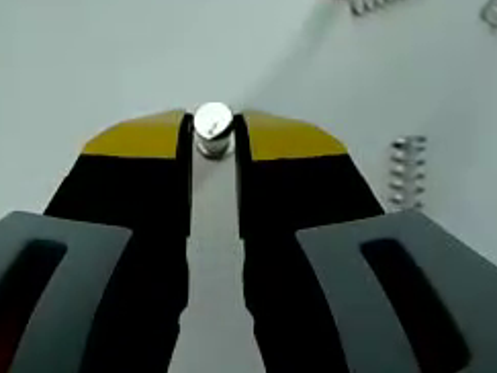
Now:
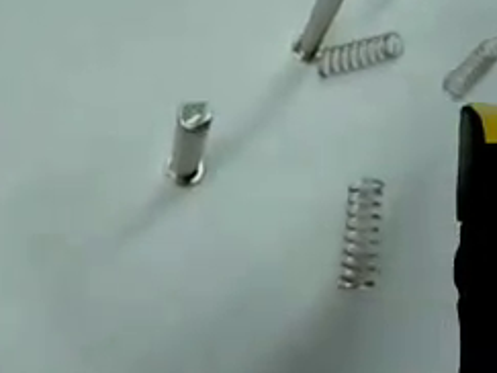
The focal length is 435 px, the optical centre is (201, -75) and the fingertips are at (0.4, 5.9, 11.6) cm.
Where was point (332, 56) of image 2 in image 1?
out of view
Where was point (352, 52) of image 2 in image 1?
out of view
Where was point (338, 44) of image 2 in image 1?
out of view
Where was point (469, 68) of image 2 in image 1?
out of view
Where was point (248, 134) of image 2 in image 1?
[284, 84]
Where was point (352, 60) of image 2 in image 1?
out of view
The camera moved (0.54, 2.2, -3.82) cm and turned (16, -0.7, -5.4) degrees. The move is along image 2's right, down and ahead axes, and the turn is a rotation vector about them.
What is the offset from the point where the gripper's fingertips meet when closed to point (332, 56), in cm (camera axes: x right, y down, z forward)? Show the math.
Same point in image 1: out of view, so can't triangulate
Depth by eye ≈ 21.8 cm
Right of the camera ≈ 7.0 cm
Down from the camera ≈ 7.0 cm
From the fingertips = (right, down, depth) - fingertips = (7.0, 7.0, 21.8) - (0.4, 5.9, 11.6) = (6.6, 1.1, 10.2) cm
Between the fingers? no
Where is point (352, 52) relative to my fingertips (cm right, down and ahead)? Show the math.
Same point in image 1: out of view, so can't triangulate
Depth by eye ≈ 21.9 cm
Right of the camera ≈ 8.2 cm
Down from the camera ≈ 6.9 cm
From the fingertips = (right, down, depth) - fingertips = (8.2, 6.9, 21.9) - (0.4, 5.9, 11.6) = (7.8, 1.0, 10.3) cm
Between the fingers? no
